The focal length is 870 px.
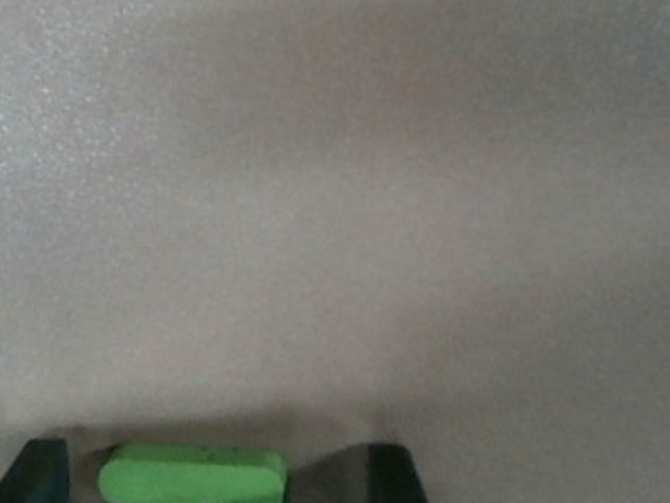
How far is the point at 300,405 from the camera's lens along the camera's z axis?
6.12 inches

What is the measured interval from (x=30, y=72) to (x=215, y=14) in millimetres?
34

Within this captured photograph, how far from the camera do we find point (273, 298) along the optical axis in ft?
0.498

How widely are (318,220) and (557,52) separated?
48 millimetres

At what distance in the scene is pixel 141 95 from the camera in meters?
0.145

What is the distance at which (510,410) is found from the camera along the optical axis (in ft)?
0.510

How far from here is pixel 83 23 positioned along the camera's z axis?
14.2 centimetres

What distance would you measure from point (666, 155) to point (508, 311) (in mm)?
37

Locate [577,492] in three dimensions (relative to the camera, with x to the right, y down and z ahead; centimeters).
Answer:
(4.2, 4.2, 15.8)

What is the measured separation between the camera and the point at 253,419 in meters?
0.156

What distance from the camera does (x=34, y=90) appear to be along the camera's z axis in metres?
0.145

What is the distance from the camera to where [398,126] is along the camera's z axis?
0.146 m

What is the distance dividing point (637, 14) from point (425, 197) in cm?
4.5

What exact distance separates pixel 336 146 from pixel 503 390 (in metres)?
0.051

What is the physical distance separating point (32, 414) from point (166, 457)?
2.7cm

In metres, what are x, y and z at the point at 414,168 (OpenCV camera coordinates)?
(0.013, -0.014, 0.147)

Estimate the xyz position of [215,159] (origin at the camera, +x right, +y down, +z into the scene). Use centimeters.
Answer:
(-2.1, -1.6, 14.7)

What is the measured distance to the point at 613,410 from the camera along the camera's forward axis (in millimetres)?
155
